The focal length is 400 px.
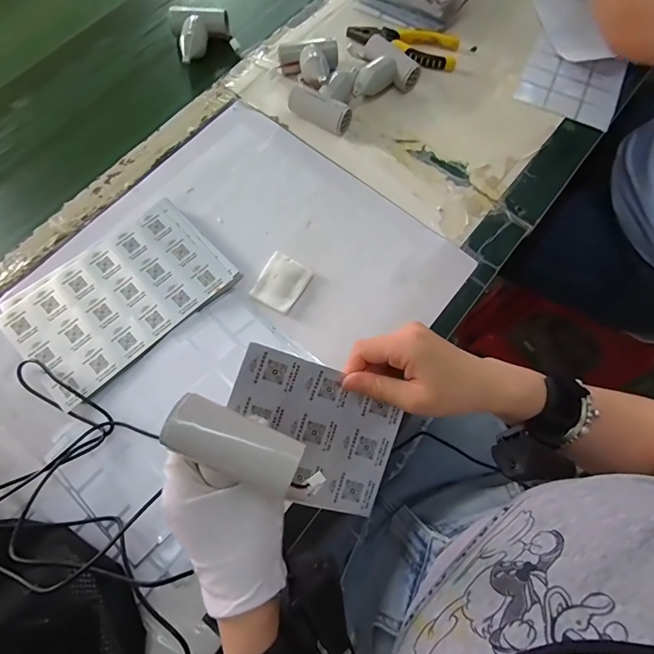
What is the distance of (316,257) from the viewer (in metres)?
0.463

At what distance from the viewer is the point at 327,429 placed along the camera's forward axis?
0.301 metres

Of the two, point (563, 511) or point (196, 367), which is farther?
point (196, 367)

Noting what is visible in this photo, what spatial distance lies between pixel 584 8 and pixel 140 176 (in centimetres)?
63.9

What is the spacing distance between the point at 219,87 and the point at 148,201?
0.197 metres

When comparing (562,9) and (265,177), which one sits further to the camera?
(562,9)

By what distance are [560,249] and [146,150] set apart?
63.3 centimetres

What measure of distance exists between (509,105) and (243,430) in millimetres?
556

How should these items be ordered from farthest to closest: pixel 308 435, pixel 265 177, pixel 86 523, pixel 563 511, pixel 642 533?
1. pixel 265 177
2. pixel 86 523
3. pixel 308 435
4. pixel 563 511
5. pixel 642 533

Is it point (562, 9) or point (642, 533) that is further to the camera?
point (562, 9)

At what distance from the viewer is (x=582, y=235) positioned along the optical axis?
61.6 cm

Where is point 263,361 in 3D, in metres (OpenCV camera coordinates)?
(-0.045, 0.025, 0.283)

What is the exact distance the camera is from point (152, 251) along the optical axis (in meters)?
0.438

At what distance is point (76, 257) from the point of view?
1.450ft

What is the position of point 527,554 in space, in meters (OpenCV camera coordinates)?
(0.119, 0.135, 0.237)

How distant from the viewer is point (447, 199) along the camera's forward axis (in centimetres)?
48.3

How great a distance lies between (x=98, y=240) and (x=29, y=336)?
12.3cm

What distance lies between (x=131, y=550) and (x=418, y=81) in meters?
0.626

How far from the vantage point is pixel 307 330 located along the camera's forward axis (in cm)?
43.5

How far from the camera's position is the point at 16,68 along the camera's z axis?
0.707m

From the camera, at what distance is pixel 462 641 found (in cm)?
21.9

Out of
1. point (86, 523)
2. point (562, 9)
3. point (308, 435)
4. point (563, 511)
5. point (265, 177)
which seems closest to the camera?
point (563, 511)

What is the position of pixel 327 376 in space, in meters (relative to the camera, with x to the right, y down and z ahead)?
(0.000, 0.037, 0.299)
